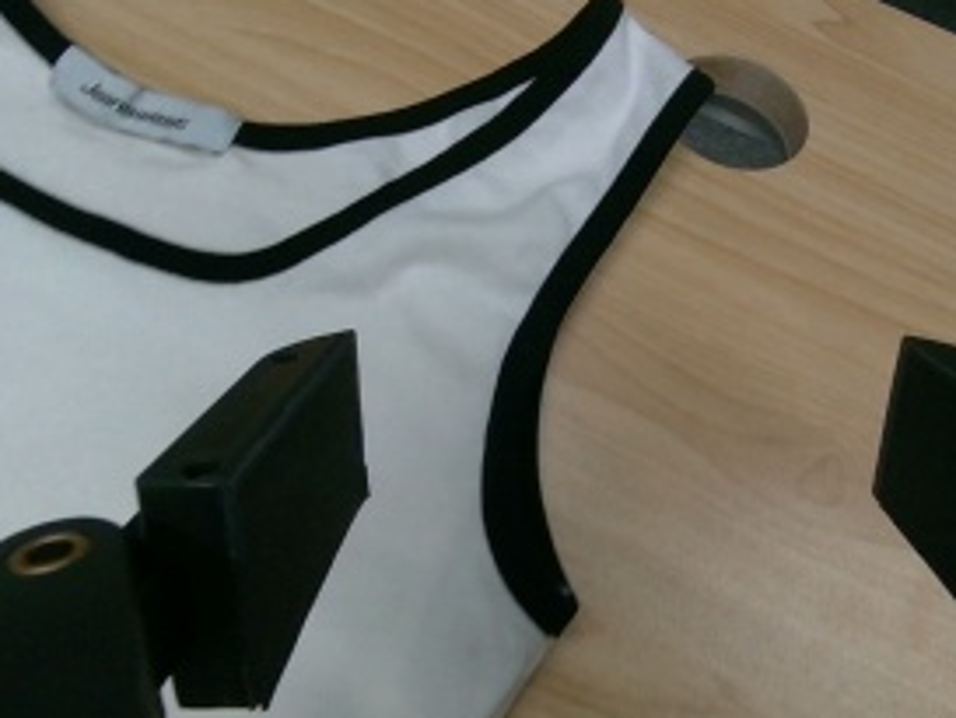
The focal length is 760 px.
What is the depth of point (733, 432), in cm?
19.4
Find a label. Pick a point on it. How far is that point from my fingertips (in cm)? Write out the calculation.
Where the fingertips would meet: at (605, 394), depth ~ 11.2 cm
Label: at (131, 110), depth ~ 21.5 cm
Ahead = object depth - fingertip depth = 21.5 - 11.2 = 10.3 cm
Right of the fingertips ~ -12.6 cm
Down from the fingertips ~ -7.5 cm
Straight-line distance = sqrt(ahead**2 + right**2 + down**2) = sqrt(10.3**2 + (-12.6)**2 + (-7.5)**2) = 17.9 cm
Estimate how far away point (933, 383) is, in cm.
8.7
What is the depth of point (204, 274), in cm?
19.5
